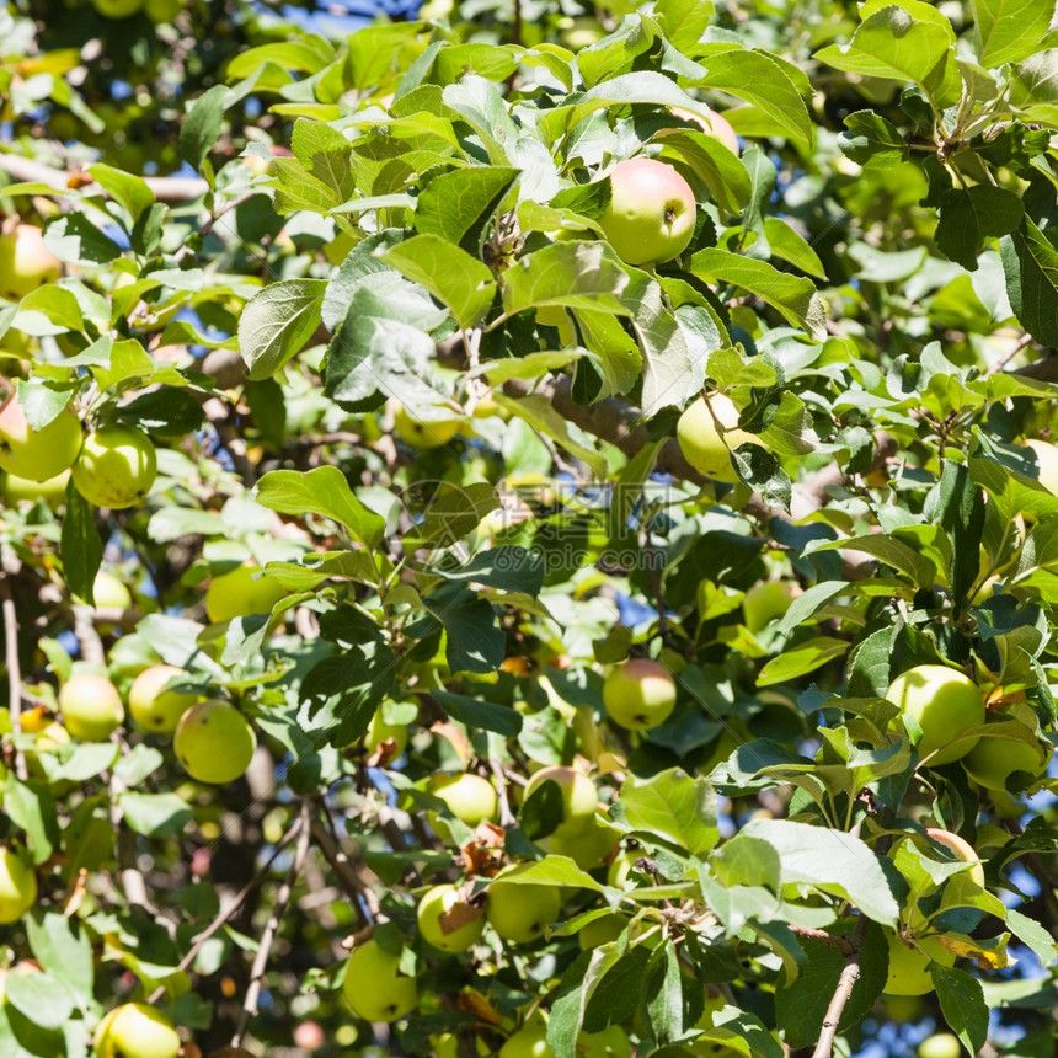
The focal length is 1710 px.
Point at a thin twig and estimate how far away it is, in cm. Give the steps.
Location: (273, 928)
Edges: (234, 1046), (308, 800)
Size in pixels = sqrt((308 - 234)^2 + (1046 - 800)^2) = 257 px
Physical size ≈ 20.1 cm
Distance from the camera = focal length * physical size / size in pixels = 1710 * 20.1 / 257 = 133.7 cm
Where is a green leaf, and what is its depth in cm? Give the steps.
Location: (829, 865)
Edges: (751, 819), (898, 907)
Size in pixels = sqrt((898 - 751)^2 + (907 - 819)^2) = 171 px
Physical size ≈ 8.7 cm
Distance from the camera = focal length * physical size / size in pixels = 1710 * 8.7 / 171 = 87.0 cm
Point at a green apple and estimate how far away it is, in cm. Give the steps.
Location: (648, 212)
Edges: (645, 158), (652, 263)
Size in pixels = sqrt((652 - 645)^2 + (263 - 158)^2) = 105 px
Physical size ≈ 5.9 cm
Distance from the camera = focal length * physical size / size in pixels = 1710 * 5.9 / 105 = 96.1 cm
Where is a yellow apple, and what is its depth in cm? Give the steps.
Location: (214, 742)
Edges: (197, 704), (233, 781)
Size in pixels = sqrt((233 - 197)^2 + (781 - 704)^2) = 85 px
Physical size ≈ 6.4 cm
Distance from the camera = focal length * physical size / size in pixels = 1710 * 6.4 / 85 = 128.8 cm
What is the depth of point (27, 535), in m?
1.491
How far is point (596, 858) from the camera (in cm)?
124.1
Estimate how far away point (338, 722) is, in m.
1.078
